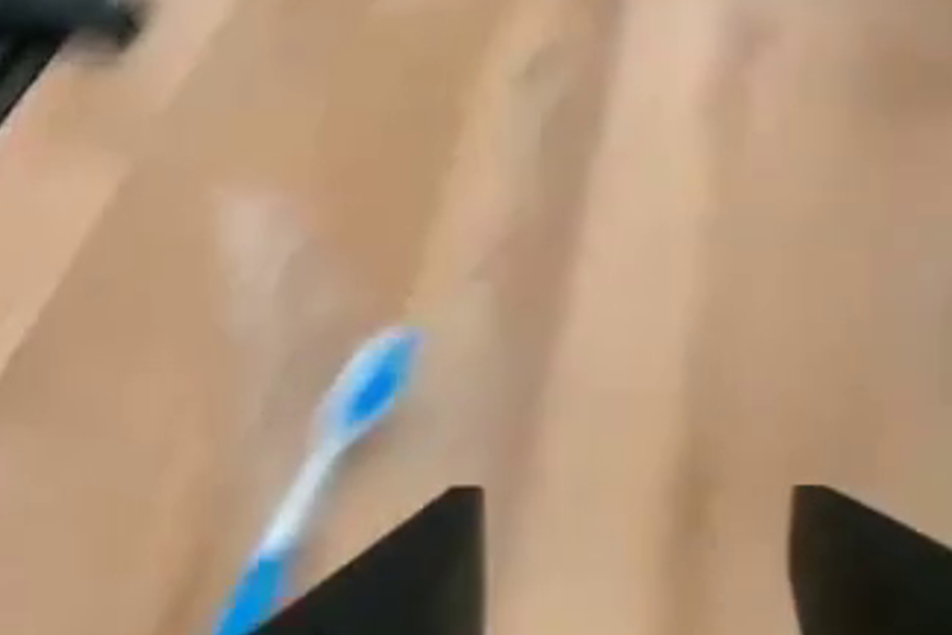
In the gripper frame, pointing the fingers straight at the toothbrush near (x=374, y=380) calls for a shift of 5.7 centimetres left and 4.0 centimetres down.
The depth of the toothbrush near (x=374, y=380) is 25.6 centimetres.
